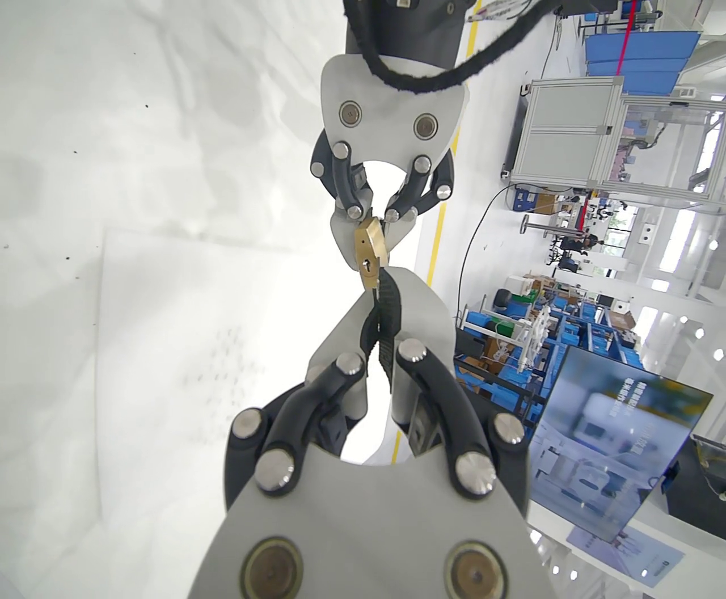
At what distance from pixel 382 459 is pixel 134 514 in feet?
8.832

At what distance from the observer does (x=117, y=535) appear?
240 millimetres

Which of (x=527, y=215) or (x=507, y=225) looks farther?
(x=527, y=215)

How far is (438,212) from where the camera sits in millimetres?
1991

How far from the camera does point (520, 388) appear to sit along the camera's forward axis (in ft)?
6.850

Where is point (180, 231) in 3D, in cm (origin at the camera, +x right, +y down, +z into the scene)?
(-16.0, -4.6, 22.4)

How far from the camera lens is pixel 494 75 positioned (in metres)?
2.063

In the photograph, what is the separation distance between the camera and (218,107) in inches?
8.60

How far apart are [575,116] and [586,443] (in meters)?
2.750

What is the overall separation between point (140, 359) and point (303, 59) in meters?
0.323

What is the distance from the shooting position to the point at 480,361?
2.897m

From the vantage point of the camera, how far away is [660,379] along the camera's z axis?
1.556 m

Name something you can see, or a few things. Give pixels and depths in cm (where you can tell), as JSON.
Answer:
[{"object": "brass padlock", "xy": [372, 249], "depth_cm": 16.2}, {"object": "key", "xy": [370, 282]}]

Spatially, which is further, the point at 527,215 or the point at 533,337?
the point at 527,215

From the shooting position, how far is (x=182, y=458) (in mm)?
275

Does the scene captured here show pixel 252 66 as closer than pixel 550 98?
Yes

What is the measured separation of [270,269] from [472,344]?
7.450 feet

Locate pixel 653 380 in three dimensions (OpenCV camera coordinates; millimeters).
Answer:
(1818, 610, 1579)
